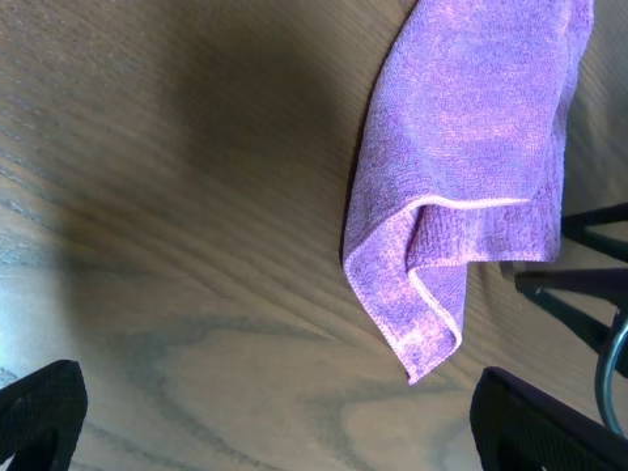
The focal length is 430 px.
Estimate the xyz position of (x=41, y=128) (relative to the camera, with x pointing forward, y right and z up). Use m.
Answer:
(0.156, -0.106, 0.042)

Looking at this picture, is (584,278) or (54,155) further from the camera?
(584,278)

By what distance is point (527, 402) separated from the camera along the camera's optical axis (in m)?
0.08

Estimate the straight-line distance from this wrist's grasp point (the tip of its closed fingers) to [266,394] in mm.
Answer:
131

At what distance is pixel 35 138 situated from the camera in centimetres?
15.5

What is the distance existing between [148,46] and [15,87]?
55 millimetres

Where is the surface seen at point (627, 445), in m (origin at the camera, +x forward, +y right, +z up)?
(0.065, 0.045, -0.030)

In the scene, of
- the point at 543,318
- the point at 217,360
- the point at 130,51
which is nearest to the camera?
the point at 130,51

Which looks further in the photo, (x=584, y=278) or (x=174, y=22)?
(x=584, y=278)

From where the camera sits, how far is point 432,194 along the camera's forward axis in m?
0.22

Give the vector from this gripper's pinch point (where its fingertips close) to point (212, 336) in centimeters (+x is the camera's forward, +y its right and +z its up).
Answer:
(10.4, -3.9, -1.5)

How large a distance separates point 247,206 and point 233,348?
7.0 centimetres

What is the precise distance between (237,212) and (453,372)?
0.611 feet

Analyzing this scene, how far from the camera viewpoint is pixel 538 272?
277 mm

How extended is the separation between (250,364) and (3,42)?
0.17 metres

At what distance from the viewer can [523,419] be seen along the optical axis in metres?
0.08

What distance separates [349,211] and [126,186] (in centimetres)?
11.5

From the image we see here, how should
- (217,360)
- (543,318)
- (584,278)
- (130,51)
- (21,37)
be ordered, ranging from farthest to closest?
(543,318)
(584,278)
(217,360)
(130,51)
(21,37)

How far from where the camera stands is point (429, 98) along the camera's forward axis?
0.25m

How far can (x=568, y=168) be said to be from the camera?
0.35 metres

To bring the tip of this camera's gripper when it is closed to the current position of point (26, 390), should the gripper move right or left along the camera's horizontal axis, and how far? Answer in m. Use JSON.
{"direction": "left", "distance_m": 0.042}

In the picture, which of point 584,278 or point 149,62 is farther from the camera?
point 584,278

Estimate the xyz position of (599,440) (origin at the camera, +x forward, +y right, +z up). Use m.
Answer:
(0.066, 0.042, -0.030)

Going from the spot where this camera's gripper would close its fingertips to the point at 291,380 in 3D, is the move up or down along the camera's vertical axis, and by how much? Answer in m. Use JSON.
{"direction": "down", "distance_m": 0.042}

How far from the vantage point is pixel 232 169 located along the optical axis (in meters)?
0.20

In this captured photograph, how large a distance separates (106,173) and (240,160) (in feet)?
0.20

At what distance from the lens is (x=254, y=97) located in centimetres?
20.4
